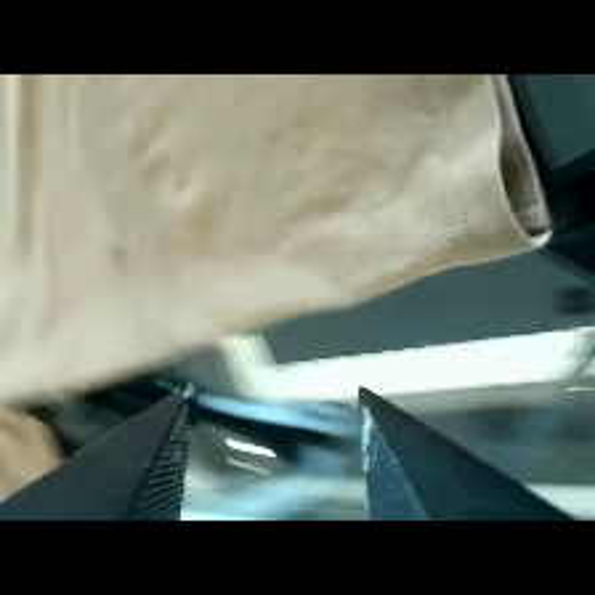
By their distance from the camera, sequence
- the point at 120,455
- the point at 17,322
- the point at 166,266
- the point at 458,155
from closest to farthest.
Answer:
1. the point at 120,455
2. the point at 458,155
3. the point at 166,266
4. the point at 17,322

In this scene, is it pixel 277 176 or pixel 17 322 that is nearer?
pixel 277 176

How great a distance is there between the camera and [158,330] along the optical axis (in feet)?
1.069

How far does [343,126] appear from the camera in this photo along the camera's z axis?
8.54 inches

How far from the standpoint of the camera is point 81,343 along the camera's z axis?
37.9cm

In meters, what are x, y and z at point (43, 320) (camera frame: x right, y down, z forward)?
(-0.141, -0.007, 0.399)

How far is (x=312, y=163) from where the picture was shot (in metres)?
0.231

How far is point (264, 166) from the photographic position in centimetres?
24.5

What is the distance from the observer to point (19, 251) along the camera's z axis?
1.282 ft

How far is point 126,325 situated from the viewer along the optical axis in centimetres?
34.2

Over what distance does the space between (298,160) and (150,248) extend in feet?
0.343

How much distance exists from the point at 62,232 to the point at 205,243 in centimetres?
11.7

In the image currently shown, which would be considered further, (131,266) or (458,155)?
(131,266)

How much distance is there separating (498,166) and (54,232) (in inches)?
10.17

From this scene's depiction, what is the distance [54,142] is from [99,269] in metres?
0.072

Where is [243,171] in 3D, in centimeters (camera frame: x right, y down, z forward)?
(-0.6, -6.6, 25.3)

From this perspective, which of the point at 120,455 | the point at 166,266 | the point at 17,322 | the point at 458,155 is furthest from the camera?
the point at 17,322

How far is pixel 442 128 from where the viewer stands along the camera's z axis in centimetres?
19.4

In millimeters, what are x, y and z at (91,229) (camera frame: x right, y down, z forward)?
(-92, -55, 334)

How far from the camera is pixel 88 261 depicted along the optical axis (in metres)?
0.347

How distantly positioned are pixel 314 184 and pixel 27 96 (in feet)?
0.622

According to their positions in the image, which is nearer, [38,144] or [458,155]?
[458,155]

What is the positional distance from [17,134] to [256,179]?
176 millimetres
